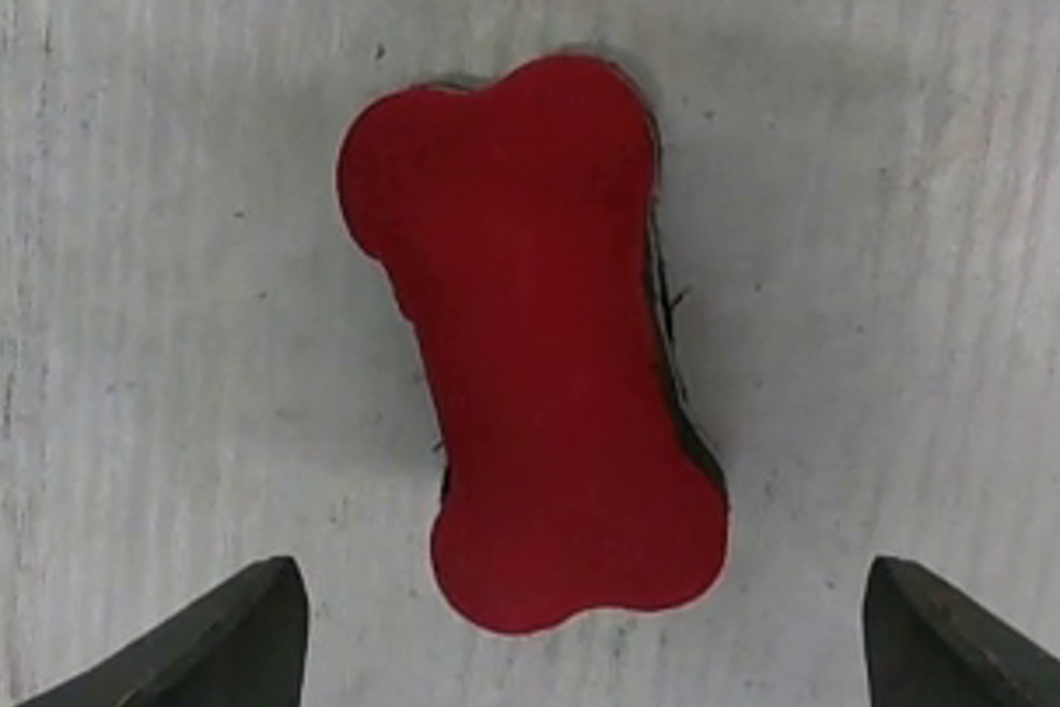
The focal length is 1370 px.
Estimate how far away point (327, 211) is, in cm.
18.5
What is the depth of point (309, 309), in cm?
18.9
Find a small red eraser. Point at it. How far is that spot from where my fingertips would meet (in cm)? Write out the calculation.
Where the fingertips would meet: pixel (579, 600), depth ~ 14.9 cm
Small red eraser: pixel (498, 201), depth ~ 16.2 cm
Ahead = object depth - fingertip depth = 16.2 - 14.9 = 1.3 cm
Right of the fingertips ~ -1.0 cm
Down from the fingertips ~ -4.6 cm
Distance = sqrt(ahead**2 + right**2 + down**2) = sqrt(1.3**2 + (-1.0)**2 + (-4.6)**2) = 4.9 cm
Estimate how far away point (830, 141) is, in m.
0.18
